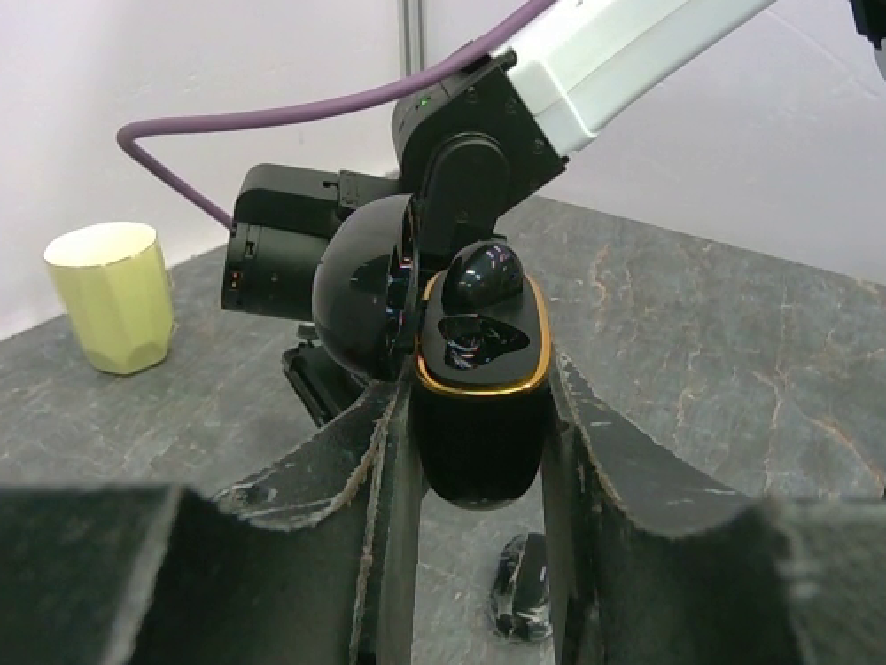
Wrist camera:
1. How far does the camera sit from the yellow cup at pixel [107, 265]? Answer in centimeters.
~52.8 centimeters
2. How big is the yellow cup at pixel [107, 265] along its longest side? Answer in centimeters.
~12.6 centimeters
